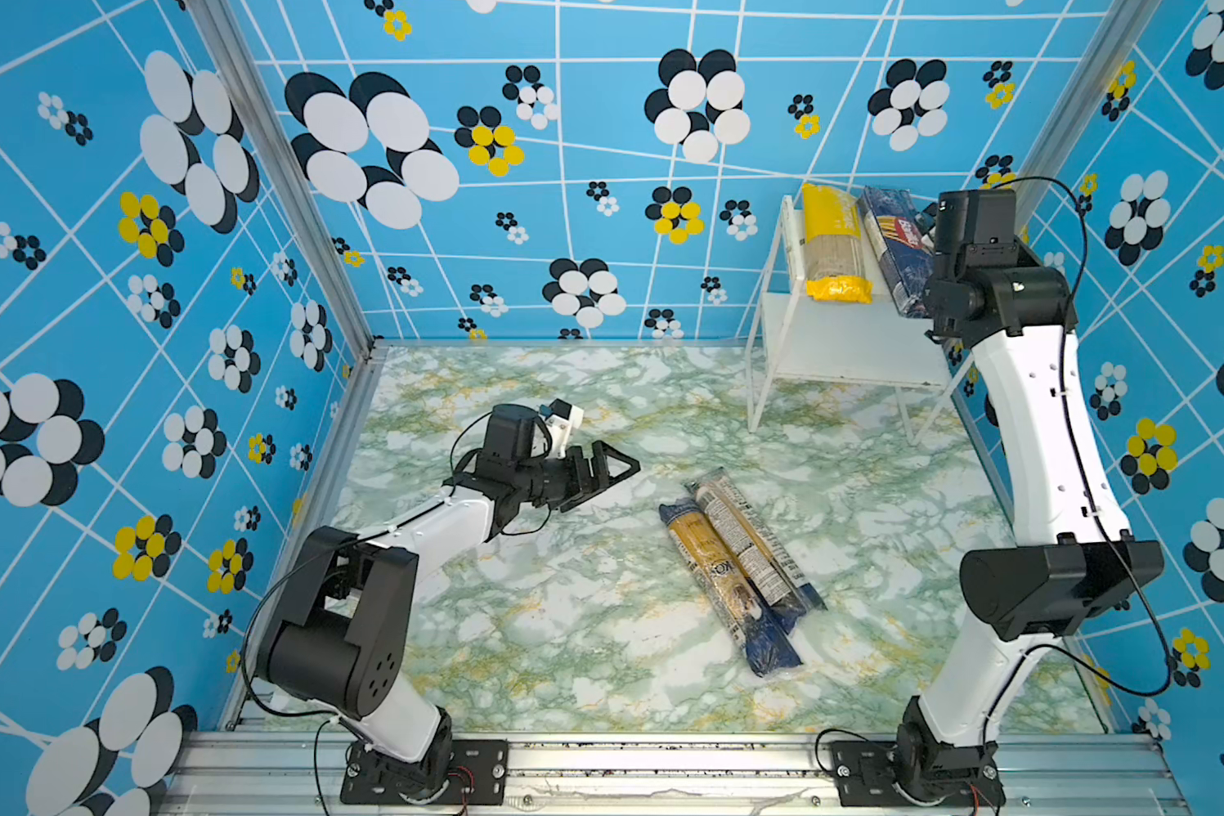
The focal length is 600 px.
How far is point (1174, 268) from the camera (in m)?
0.75
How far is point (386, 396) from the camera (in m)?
1.14
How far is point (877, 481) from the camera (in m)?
1.02
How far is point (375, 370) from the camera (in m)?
1.21
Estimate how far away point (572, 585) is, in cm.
91.2
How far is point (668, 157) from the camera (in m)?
0.97
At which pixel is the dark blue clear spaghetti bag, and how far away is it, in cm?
(768, 644), 81.7 cm
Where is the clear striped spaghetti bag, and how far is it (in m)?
(783, 585), 0.874 m
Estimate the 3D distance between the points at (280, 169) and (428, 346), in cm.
40.4
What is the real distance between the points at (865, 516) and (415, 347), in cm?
89.9
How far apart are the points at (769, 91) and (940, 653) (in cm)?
84.3
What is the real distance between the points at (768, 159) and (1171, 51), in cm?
49.8
